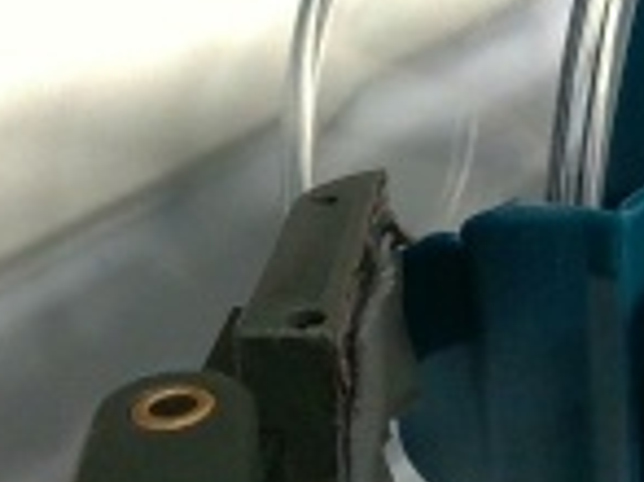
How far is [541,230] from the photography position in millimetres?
91

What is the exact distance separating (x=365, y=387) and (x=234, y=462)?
2.1 cm

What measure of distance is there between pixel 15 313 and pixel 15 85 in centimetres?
5.3

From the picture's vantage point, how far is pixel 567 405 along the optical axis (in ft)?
0.317

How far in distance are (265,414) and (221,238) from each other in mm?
170

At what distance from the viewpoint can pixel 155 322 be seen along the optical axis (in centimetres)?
22.5

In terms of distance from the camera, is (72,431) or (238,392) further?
(72,431)

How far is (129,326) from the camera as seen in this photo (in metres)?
0.222

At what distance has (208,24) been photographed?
26.6 cm

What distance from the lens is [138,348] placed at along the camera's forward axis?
22.0cm

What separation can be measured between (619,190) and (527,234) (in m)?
0.012

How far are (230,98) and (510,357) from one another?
169 millimetres

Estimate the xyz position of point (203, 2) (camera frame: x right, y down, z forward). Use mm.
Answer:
(-32, -66, 269)

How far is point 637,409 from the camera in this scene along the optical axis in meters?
0.094

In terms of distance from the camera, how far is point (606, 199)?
96mm

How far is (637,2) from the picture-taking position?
9.3cm

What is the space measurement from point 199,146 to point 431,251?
14.8cm

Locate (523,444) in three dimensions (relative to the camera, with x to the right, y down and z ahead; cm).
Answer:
(2.2, 2.2, 10.1)

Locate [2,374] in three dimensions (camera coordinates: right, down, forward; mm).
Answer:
(-64, 27, 205)
